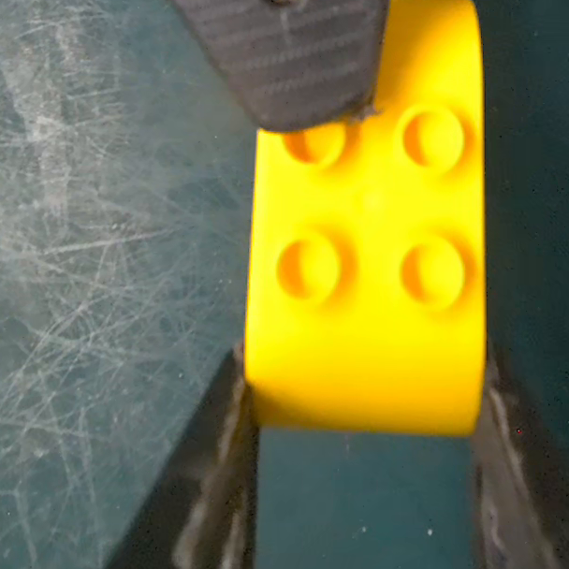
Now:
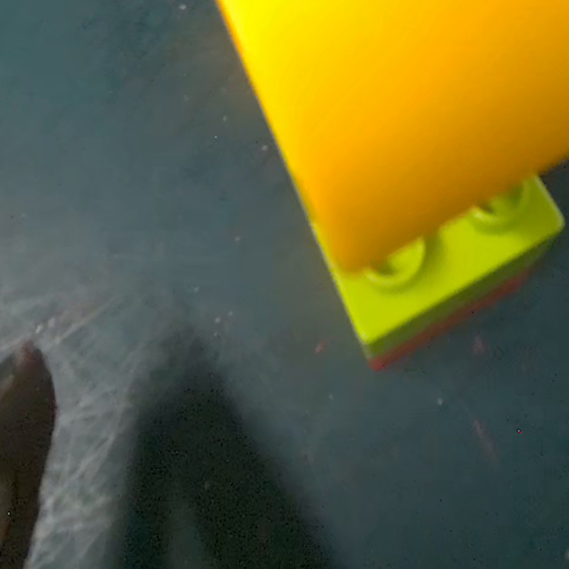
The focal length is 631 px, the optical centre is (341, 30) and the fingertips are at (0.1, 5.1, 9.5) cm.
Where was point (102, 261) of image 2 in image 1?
[163, 202]
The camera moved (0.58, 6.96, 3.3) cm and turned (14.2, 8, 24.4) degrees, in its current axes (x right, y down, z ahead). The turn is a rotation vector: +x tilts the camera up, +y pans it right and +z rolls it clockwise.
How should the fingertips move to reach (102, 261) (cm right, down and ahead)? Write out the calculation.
Same point in image 1: (163, 202)
Lens distortion: small
Without the rotation = (163, 202) rotated by (-14.2, -8, -24.4) degrees = (177, 487)
Shift in y = 487 − 261 = 226 px
Pixels from centre = 487 − 30 = 457 px
Depth = (focal length × move down − pixels from centre × move ahead) / shift = (631 × 6.96 − 457 × 3.3) / 226 = (4391.76 − 1508.1) / 226 = 2883.66 / 226 = 12.8 cm
Right of the camera ≈ -4.8 cm
Down from the camera ≈ 4.4 cm
Offset = (right, down, depth) − fingertips = (-4.8, 4.4, 12.8) − (0.1, 5.1, 9.5) = (-4.9, -0.7, 3.3) cm
Is that point where the fingertips would close? no
